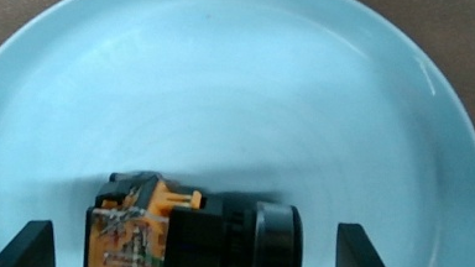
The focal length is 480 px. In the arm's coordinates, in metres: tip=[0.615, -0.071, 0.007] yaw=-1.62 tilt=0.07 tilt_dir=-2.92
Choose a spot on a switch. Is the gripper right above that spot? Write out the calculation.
Switch: pixel (192, 261)
Where the gripper would land: (195, 249)
Offset right in the picture: about 0.001 m
Offset up in the picture: about 0.006 m, ignoring height (the point only appears below the landing spot because of the viewpoint)
Picture right, in the arm's axes = (cos(yaw), sin(yaw)) = (cos(-1.62), sin(-1.62)) = (-0.049, -0.999)
Picture up, in the arm's axes = (-sin(yaw), cos(yaw)) = (0.999, -0.049)
Move = offset right * picture right + offset up * picture up = 0.001 * (-0.049, -0.999) + 0.006 * (0.999, -0.049) = (0.006, -0.001) m
Goal = tip + move = (0.615, -0.071) + (0.006, -0.001) = (0.621, -0.072) m
Distance to move = sqrt(0.006^2 + (-0.001)^2) = 0.006 m
Lined up (within 0.02 m)? 0.006 < 0.02, so yes
